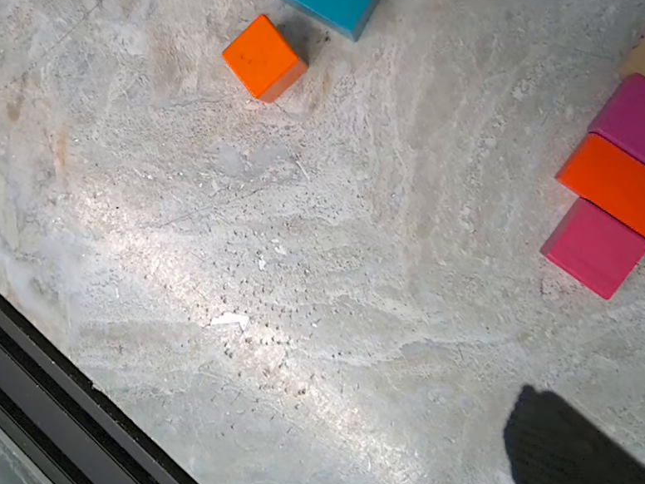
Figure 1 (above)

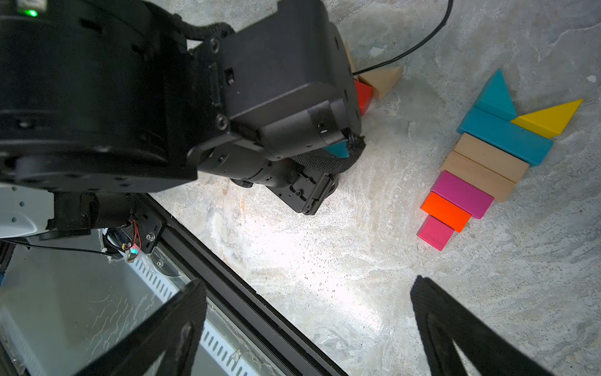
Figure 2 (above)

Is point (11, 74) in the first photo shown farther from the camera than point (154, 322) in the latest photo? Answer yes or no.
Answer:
yes
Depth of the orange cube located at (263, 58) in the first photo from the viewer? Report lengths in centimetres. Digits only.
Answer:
28.1
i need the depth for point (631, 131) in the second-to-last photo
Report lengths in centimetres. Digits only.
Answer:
27.1
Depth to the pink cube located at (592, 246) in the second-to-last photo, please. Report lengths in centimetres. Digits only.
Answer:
27.9
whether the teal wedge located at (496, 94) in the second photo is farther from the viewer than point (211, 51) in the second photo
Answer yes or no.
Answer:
yes
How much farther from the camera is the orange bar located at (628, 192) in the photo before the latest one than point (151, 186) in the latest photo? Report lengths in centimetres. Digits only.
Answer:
16.4
